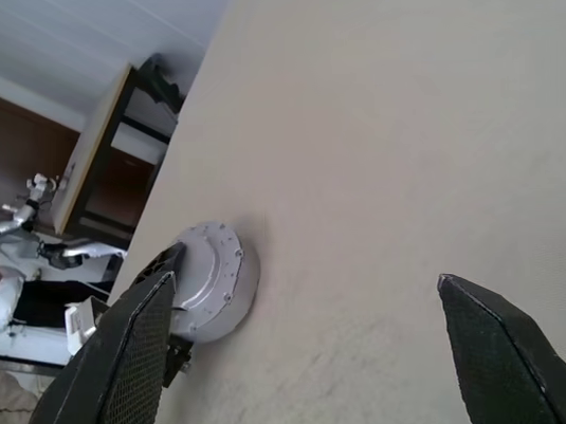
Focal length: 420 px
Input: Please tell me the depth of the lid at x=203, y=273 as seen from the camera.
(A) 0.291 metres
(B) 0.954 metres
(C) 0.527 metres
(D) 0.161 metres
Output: (A)
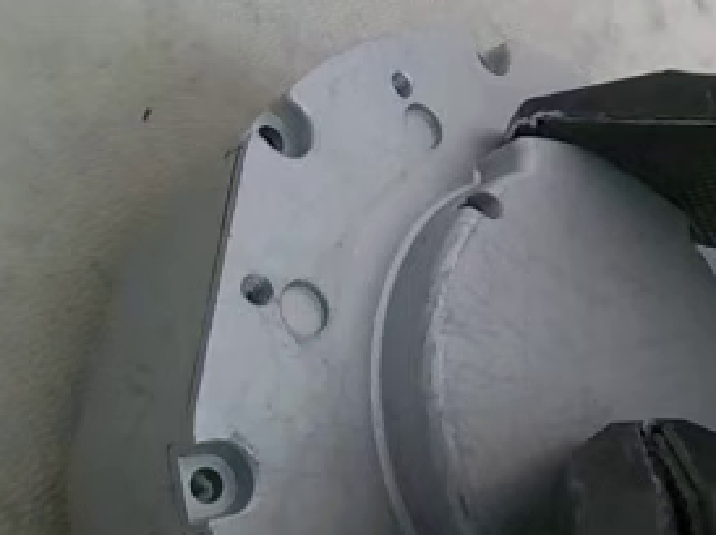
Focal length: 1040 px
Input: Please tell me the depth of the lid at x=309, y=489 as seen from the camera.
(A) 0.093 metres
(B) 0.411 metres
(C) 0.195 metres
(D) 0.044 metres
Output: (A)
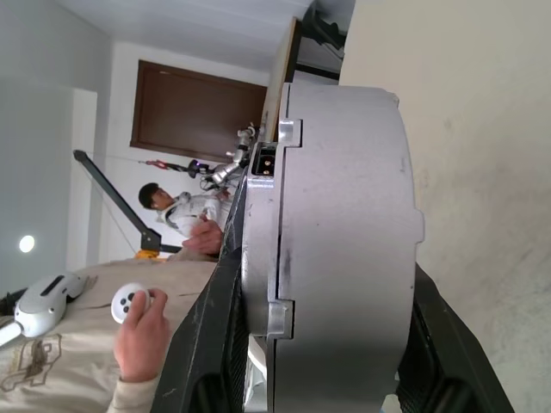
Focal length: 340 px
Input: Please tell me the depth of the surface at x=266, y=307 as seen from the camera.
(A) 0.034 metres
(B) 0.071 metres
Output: (B)
